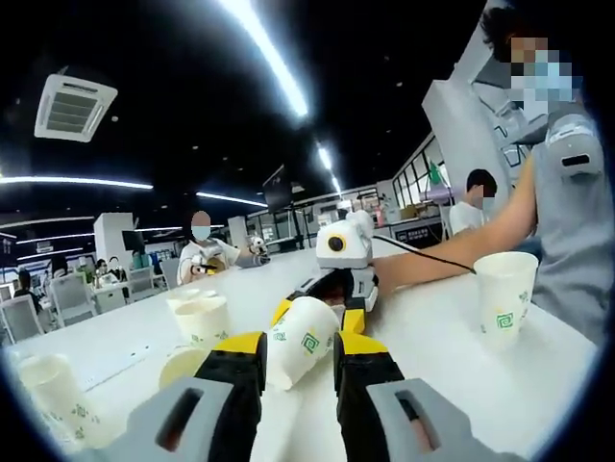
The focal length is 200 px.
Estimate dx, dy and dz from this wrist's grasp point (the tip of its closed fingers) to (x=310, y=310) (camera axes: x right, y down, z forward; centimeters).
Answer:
(0.8, 1.7, 6.7)

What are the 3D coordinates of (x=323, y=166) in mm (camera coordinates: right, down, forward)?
(455, -1935, 5004)

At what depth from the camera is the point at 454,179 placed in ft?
7.62

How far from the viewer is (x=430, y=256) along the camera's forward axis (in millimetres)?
308

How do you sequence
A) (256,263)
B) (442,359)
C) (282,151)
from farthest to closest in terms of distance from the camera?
(282,151) > (256,263) > (442,359)

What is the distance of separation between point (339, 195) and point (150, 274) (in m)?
4.87

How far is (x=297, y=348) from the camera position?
0.15 m

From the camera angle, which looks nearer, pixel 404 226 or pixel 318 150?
pixel 404 226

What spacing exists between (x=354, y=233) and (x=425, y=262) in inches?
6.36

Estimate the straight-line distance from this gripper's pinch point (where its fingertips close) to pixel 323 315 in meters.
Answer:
0.07

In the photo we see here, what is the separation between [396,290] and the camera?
0.34 metres

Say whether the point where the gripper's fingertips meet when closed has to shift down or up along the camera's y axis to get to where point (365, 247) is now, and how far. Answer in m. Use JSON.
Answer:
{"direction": "up", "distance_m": 0.041}

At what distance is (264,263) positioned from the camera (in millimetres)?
1237

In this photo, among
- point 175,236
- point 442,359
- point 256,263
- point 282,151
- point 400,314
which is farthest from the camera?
point 175,236

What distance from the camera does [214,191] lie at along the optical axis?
197.65 inches

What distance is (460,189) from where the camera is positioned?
2171mm

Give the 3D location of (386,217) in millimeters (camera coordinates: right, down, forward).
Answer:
(1501, -445, 3548)

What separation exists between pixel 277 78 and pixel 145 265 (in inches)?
141.17

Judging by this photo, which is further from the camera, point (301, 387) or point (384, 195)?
point (384, 195)

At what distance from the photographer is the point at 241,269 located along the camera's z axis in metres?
1.19

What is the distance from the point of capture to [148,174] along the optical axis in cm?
309.8

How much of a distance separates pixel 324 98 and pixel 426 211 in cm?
242.0

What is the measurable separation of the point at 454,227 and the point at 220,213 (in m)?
5.76

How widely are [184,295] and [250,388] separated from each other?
0.30 metres

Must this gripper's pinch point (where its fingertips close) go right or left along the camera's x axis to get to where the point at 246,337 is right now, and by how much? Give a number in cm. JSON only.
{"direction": "left", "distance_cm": 2.8}

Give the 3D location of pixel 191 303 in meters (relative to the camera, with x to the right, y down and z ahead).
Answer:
(-0.164, 0.090, 0.250)

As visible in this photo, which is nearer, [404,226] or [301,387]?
[301,387]
